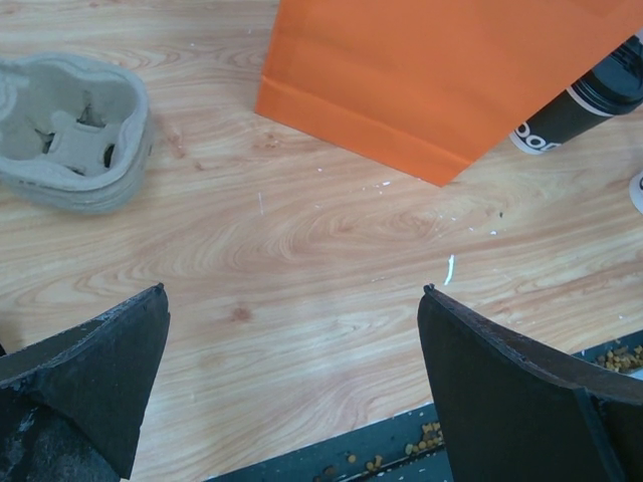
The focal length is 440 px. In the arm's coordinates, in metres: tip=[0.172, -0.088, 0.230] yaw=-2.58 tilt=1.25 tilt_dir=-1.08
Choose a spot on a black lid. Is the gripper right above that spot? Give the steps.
Black lid: pixel (622, 75)
Where the gripper would land: (236, 358)
Offset right in the picture ≈ 0.331 m
Offset up in the picture ≈ 0.252 m
Picture right, in the arm's axes = (cos(yaw), sin(yaw)) = (cos(-2.58), sin(-2.58)) = (-0.846, -0.533)
Picture up, in the arm's axes = (-sin(yaw), cos(yaw)) = (0.533, -0.846)
Move = offset right × picture right + offset up × picture up = 0.331 × (-0.846, -0.533) + 0.252 × (0.533, -0.846) = (-0.146, -0.390) m
Goal = tip + move = (0.172, -0.088) + (-0.146, -0.390) = (0.026, -0.478) m
Length of the move = √((-0.146)² + (-0.390)²) = 0.416 m
Lined up (within 0.02 m)? 0.416 ≥ 0.02, so no
